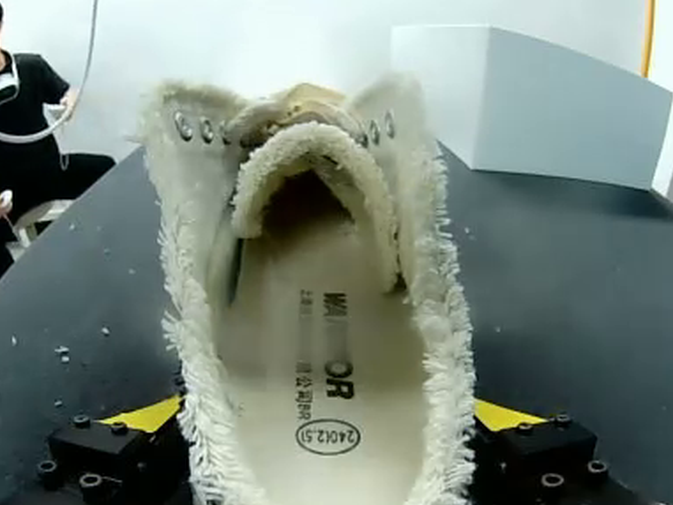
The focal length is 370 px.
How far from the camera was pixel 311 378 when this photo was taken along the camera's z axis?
0.111m

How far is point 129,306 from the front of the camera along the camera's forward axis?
0.163m

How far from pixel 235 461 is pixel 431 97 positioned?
1.464 feet

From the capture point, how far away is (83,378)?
123mm

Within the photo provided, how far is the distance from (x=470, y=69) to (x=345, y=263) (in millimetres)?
273

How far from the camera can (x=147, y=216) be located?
0.243 meters

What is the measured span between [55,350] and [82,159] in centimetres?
130.0

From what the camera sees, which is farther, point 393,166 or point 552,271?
point 552,271

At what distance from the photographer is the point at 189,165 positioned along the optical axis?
0.110 metres

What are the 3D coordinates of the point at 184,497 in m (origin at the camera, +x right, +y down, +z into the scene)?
(-0.047, 0.076, 0.091)

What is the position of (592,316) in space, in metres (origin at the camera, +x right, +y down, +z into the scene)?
(0.138, 0.033, 0.164)

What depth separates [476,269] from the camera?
19.9cm

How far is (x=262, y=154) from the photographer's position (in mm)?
106

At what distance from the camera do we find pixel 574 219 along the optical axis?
0.261 metres

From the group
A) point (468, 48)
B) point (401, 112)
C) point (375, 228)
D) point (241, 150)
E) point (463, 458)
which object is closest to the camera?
point (463, 458)

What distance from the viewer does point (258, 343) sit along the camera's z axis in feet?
0.394

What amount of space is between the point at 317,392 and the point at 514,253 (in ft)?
0.540

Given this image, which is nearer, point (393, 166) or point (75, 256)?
point (393, 166)

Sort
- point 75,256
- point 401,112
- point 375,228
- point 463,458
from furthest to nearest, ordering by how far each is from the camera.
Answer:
1. point 75,256
2. point 375,228
3. point 401,112
4. point 463,458

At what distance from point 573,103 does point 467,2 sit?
1.304 m

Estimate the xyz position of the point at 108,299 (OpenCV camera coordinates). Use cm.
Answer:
(-11.8, 2.3, 16.6)

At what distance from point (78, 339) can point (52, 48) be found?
1.803 metres

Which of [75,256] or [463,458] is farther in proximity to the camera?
[75,256]
